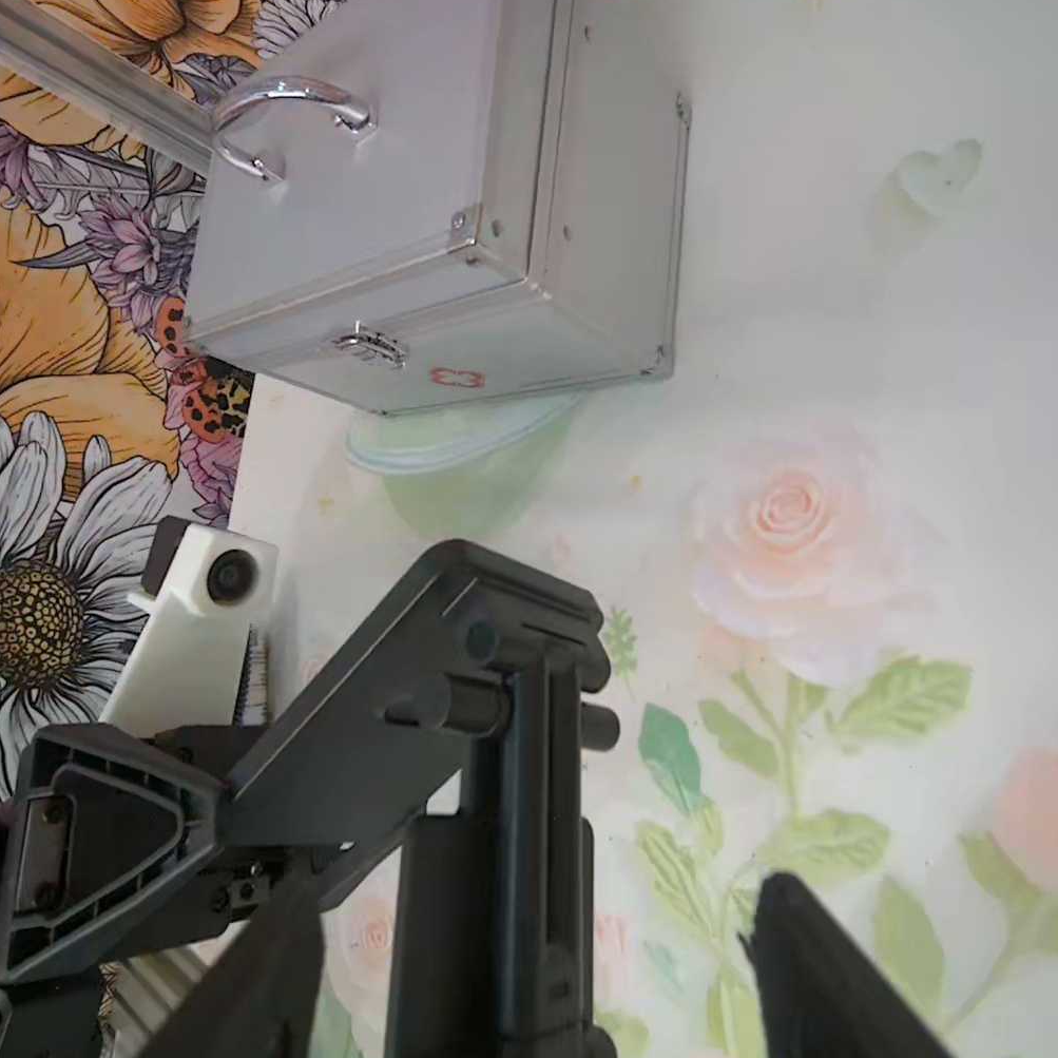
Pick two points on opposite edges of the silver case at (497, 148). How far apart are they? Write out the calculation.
Physical size ≈ 27.3 cm
Opposite edges: (225, 131), (683, 161)
Apparent size = √((683 − 225)² + (161 − 131)²) = 459 px
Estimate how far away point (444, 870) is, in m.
0.158
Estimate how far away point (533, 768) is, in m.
0.166
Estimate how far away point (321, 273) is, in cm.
34.7
